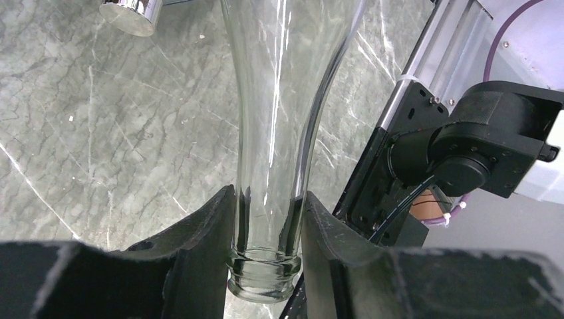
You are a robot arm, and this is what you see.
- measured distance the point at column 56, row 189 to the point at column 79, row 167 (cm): 2.3
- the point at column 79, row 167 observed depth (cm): 23.0
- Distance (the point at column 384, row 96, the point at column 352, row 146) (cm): 8.2
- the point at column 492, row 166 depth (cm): 22.2
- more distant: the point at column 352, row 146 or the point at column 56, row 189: point at column 352, row 146
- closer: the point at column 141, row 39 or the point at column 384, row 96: point at column 141, row 39
